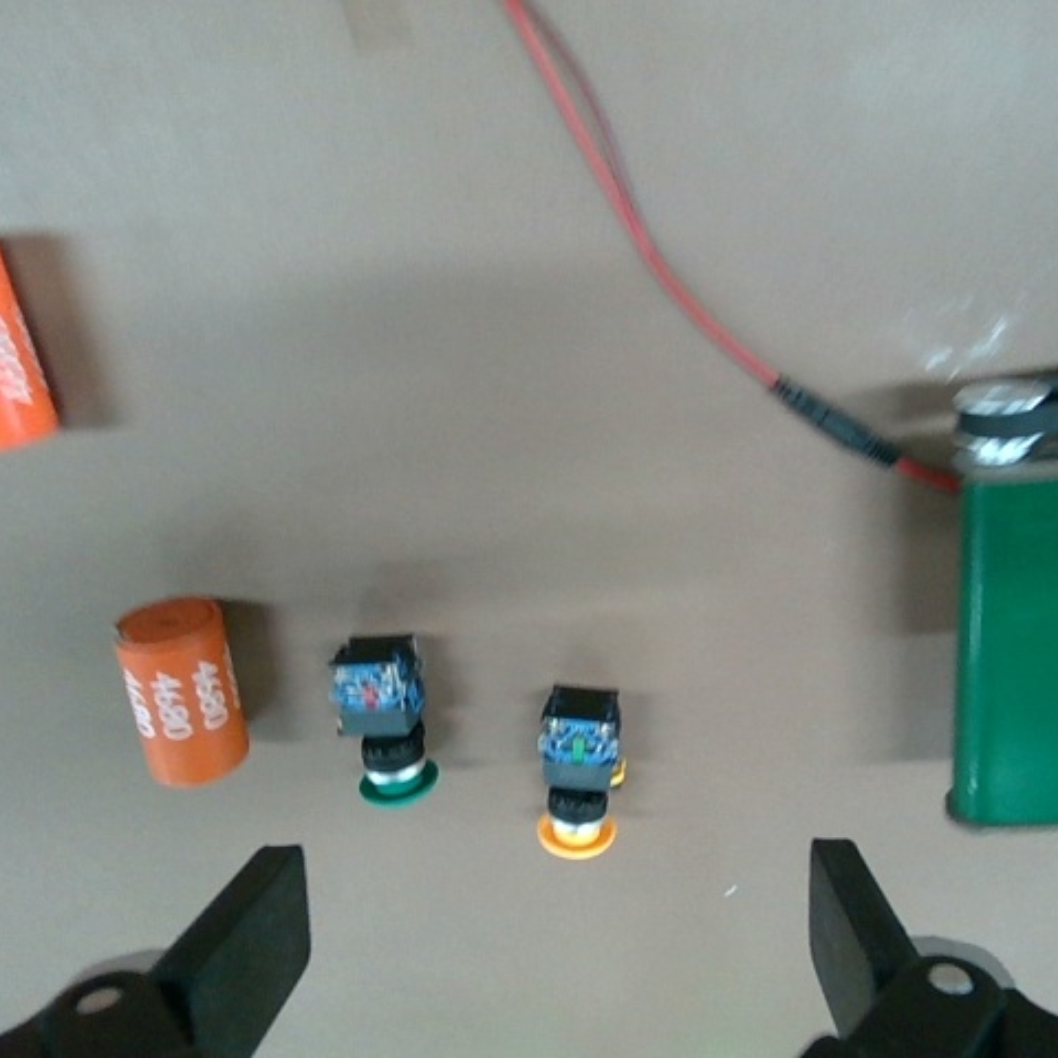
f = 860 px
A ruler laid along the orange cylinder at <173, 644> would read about 3 inches.
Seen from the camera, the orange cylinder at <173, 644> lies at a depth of 15 inches.
